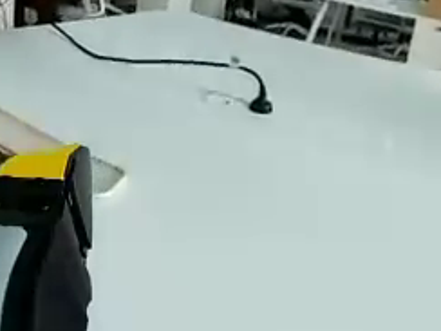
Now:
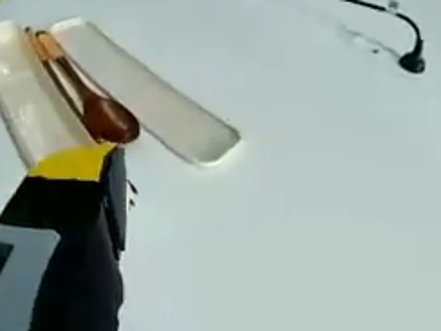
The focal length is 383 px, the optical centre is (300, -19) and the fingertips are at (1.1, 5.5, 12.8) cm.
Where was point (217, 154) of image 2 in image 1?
[107, 188]
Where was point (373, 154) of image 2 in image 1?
[242, 177]
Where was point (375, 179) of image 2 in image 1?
[248, 194]
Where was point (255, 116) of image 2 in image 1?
[137, 160]
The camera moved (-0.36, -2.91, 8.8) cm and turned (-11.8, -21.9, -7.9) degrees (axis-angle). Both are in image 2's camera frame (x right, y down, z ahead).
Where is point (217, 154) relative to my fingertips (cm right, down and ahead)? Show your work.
Match in image 1: (107, 188)
Lens distortion: too large to triangulate
Depth by eye: about 27.3 cm
Right of the camera: about -6.5 cm
Down from the camera: about 13.6 cm
From the fingertips = (right, down, depth) - fingertips = (-6.5, 13.6, 27.3) - (1.1, 5.5, 12.8) = (-7.6, 8.1, 14.5) cm
If I closed now, would that point be between the fingertips? no
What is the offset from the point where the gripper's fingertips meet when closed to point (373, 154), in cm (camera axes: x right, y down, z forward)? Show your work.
Match in image 1: (242, 177)
Lens distortion: too large to triangulate
Depth by eye: about 31.4 cm
Right of the camera: about 6.5 cm
Down from the camera: about 15.6 cm
From the fingertips = (right, down, depth) - fingertips = (6.5, 15.6, 31.4) - (1.1, 5.5, 12.8) = (5.4, 10.1, 18.6) cm
If I closed now, would that point be between the fingertips? no
